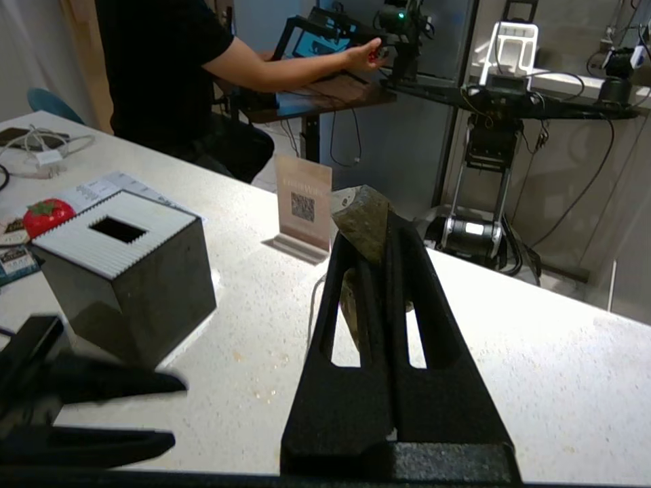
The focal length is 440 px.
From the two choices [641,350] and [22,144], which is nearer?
[641,350]

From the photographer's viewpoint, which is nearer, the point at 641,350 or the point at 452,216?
the point at 641,350

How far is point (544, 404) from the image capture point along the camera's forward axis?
0.48 metres

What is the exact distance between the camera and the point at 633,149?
1.48 metres

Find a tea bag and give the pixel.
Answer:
[361,210]

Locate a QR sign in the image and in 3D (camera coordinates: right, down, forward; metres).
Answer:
(304, 202), at (-0.030, -0.062, 0.671)

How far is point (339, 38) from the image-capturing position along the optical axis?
1596 mm

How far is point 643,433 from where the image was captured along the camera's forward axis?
45.1 cm

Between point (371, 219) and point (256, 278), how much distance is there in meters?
0.56

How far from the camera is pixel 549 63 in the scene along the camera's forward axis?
6.176 ft

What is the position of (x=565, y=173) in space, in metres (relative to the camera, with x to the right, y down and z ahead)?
(0.911, -0.269, 1.620)

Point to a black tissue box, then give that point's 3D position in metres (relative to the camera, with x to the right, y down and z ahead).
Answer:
(121,278), at (-0.205, 0.035, 0.449)

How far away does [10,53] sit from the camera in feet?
7.27

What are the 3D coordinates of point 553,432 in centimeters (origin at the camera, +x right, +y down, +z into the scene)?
(24.4, 20.2, 45.6)

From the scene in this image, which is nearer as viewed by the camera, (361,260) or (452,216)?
(361,260)

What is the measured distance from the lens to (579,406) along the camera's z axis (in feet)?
1.58

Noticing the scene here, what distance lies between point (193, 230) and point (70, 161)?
648 mm

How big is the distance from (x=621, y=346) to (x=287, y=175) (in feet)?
1.68

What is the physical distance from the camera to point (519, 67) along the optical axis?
1361 millimetres

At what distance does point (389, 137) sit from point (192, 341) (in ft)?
4.83
